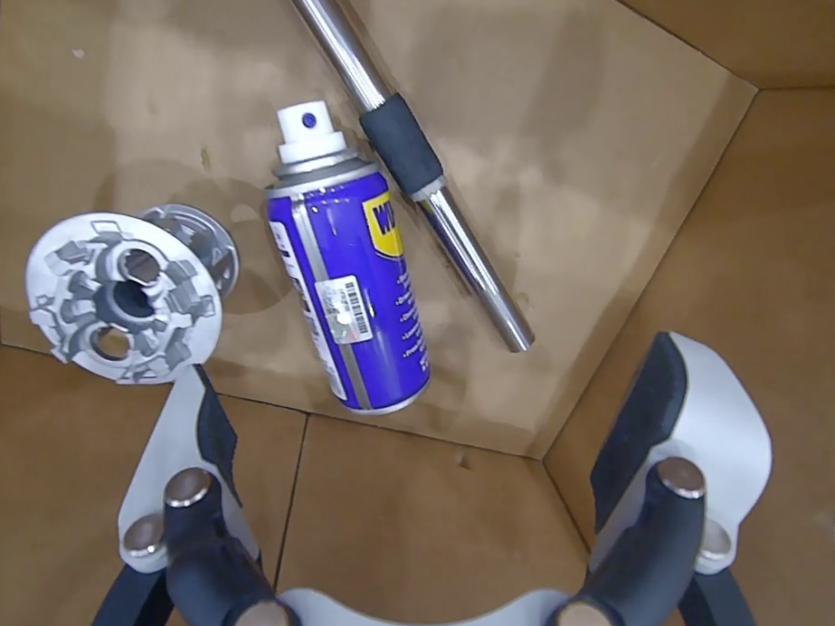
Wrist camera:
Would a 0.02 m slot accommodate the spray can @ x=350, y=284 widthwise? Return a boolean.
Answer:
false
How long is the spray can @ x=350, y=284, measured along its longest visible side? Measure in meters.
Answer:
around 0.122 m
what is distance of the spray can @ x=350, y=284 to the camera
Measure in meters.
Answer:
around 0.161 m
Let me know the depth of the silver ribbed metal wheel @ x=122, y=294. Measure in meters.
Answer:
around 0.137 m
